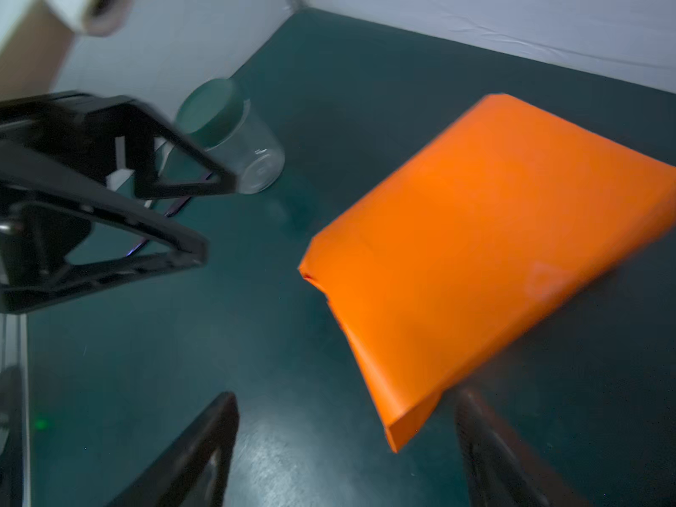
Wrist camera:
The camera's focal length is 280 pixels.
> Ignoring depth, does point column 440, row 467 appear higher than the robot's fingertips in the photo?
no
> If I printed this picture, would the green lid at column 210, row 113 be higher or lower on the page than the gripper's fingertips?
higher
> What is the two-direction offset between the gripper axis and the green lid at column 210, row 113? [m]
left 0.142, up 0.073
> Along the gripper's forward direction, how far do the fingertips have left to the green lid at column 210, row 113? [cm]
27.6
